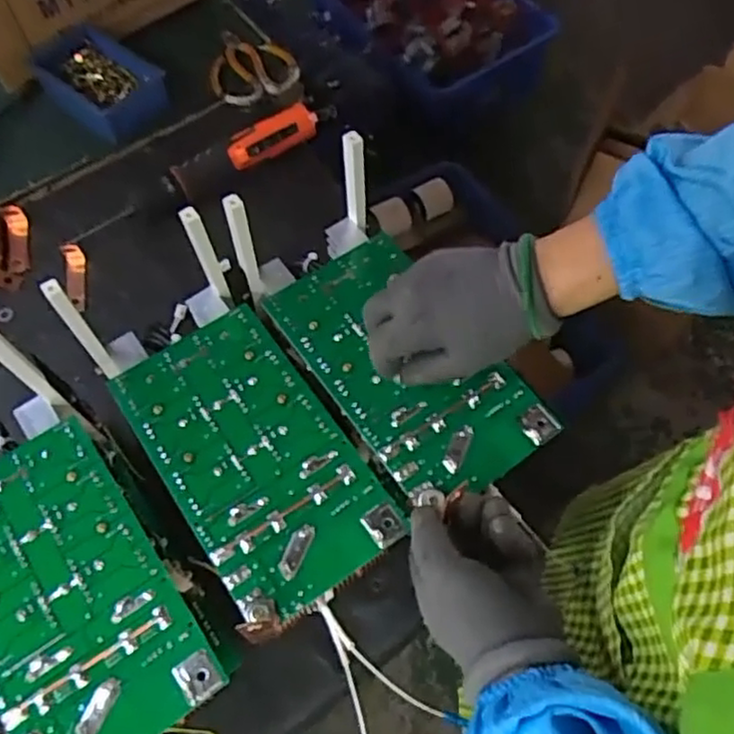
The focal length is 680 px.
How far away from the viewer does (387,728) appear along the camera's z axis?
3.971 ft

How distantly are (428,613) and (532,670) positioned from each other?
3.09 inches

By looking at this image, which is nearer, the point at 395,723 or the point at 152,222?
the point at 152,222

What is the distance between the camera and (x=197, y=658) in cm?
43.2

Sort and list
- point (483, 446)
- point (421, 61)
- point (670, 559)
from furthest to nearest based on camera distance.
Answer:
point (421, 61), point (483, 446), point (670, 559)

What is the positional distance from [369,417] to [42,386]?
23.9 centimetres

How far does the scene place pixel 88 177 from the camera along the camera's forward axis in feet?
2.536

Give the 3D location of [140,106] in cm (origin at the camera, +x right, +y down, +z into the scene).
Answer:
(-27.4, -31.5, 82.4)

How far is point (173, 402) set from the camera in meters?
0.515

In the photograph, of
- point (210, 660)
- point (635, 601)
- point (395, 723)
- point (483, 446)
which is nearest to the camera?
point (635, 601)

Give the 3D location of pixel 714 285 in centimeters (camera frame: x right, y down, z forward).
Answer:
(19.8, -4.7, 38.8)

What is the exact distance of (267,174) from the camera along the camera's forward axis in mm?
776

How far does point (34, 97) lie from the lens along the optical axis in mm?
837

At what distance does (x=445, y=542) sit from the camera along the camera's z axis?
42.8 centimetres

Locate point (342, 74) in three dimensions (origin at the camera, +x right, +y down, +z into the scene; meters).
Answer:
(-0.059, -0.708, 1.646)

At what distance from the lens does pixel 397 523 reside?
0.472m

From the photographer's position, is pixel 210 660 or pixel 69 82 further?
pixel 69 82

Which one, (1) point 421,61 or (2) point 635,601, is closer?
(2) point 635,601

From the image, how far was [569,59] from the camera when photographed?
1727mm

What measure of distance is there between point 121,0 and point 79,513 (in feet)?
2.215

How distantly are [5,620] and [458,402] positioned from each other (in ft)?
1.115

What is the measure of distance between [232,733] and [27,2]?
790 mm

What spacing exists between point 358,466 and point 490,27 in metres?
1.592
